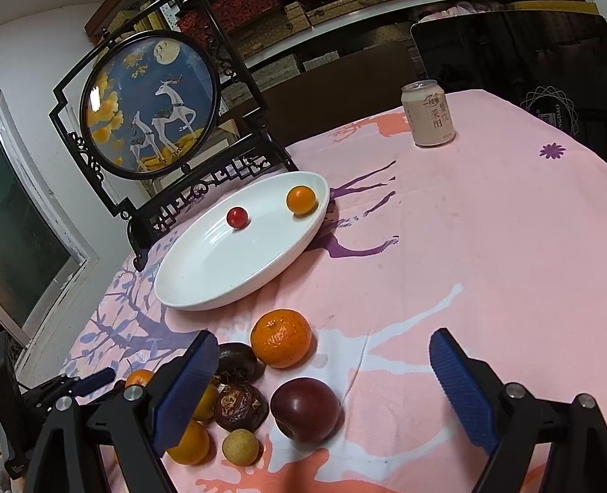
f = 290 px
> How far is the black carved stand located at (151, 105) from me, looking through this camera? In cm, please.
45.0 cm.
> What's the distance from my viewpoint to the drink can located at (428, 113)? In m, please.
0.326 m.
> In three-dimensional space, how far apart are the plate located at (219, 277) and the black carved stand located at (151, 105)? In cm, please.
38.6 cm.
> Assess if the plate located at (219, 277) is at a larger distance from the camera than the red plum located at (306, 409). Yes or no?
Yes.
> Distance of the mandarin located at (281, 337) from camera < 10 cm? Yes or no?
No.
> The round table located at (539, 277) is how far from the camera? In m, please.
0.146 m.
